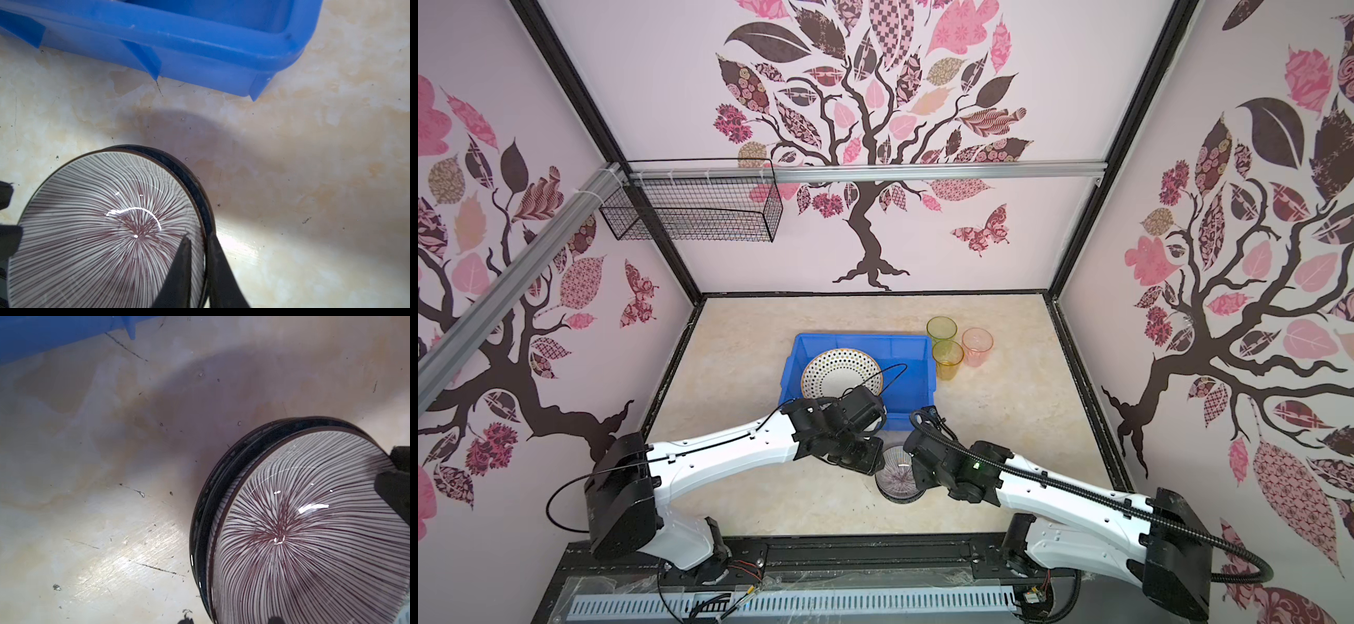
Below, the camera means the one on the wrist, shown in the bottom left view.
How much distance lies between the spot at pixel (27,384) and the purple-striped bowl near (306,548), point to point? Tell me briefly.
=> Estimated: 7.1 inches.
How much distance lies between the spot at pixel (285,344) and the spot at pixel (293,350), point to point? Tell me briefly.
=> Estimated: 0.3 inches.
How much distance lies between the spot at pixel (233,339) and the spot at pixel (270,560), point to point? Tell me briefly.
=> Estimated: 5.3 inches.
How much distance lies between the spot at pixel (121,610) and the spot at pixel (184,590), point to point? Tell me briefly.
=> Estimated: 1.8 inches.
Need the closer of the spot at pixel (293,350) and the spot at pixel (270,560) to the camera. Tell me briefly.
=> The spot at pixel (270,560) is nearer the lens.
